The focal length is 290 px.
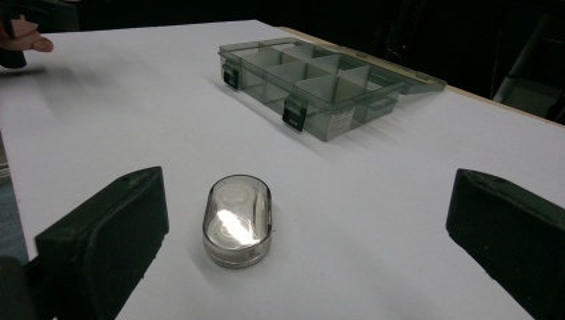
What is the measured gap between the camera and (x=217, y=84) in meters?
0.372

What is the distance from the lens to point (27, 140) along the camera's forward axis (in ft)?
0.802

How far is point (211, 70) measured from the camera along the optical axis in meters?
0.413

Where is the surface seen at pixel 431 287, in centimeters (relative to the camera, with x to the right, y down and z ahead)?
(8.8, 7.5, 16.9)

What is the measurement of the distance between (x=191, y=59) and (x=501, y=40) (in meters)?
1.650

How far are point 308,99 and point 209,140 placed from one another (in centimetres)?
10.0

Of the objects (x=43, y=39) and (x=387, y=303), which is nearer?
(x=387, y=303)

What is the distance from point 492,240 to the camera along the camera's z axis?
0.074 m

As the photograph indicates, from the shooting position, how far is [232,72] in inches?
13.74

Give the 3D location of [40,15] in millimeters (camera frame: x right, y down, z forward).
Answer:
(-219, -131, 262)

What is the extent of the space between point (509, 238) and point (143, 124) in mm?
289

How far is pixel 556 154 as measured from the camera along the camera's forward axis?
0.311m

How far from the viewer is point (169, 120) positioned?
29.1 centimetres

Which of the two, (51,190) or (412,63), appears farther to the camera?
(412,63)

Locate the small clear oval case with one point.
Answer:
(237, 220)

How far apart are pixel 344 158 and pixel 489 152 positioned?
0.529 feet

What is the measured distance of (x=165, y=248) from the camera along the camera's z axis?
0.173 m

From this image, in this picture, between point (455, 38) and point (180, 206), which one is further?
point (455, 38)
